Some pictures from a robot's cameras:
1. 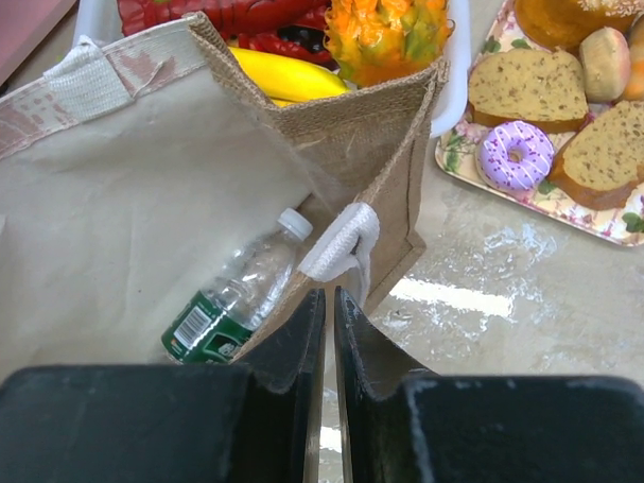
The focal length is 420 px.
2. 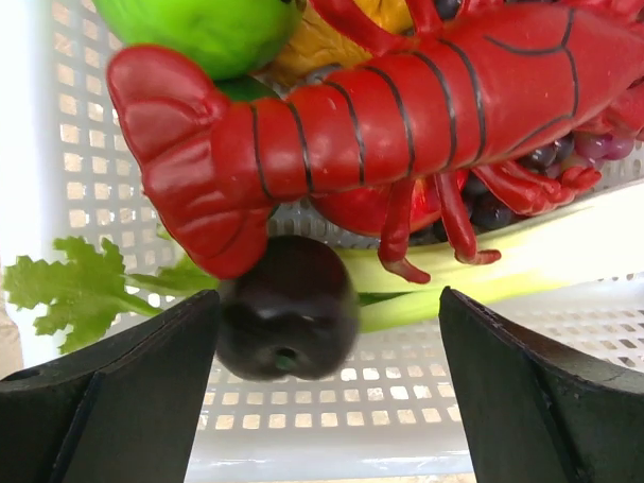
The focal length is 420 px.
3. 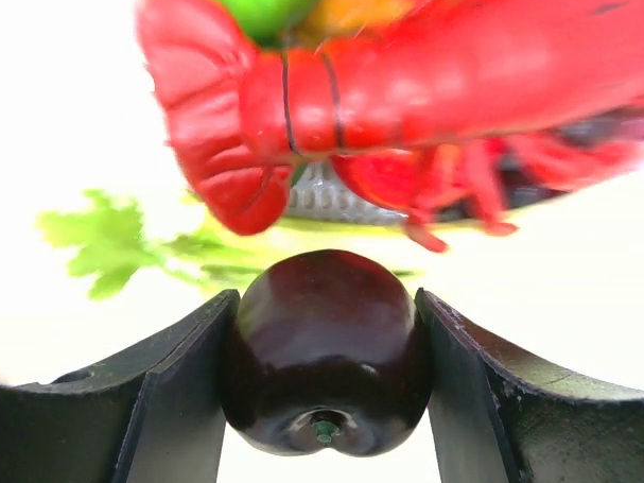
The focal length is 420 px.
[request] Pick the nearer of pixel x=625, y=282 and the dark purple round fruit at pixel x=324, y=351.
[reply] the dark purple round fruit at pixel x=324, y=351
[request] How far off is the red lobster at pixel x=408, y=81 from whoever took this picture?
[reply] 11.6 centimeters
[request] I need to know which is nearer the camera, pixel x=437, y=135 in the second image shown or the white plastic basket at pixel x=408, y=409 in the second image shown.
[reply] pixel x=437, y=135 in the second image shown
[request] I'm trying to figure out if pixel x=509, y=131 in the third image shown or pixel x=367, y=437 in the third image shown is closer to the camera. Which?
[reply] pixel x=367, y=437 in the third image shown
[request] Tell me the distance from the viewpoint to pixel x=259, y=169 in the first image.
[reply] 34.9 centimeters
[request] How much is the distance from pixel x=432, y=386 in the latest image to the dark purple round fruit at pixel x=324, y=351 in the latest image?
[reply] 3.6 centimeters
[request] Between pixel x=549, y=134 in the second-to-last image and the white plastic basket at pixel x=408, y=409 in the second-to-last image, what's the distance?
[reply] 11.7 centimeters
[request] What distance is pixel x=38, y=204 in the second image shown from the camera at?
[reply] 13.9 centimeters
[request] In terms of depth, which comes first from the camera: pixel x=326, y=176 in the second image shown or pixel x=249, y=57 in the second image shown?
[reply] pixel x=326, y=176 in the second image shown
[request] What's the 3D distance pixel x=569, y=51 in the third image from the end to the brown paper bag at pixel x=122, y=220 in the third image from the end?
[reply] 44.8 centimeters
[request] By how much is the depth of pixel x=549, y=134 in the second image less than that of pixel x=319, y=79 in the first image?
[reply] 21.9 centimeters
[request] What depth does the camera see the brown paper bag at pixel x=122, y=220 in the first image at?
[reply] 32.0 centimeters
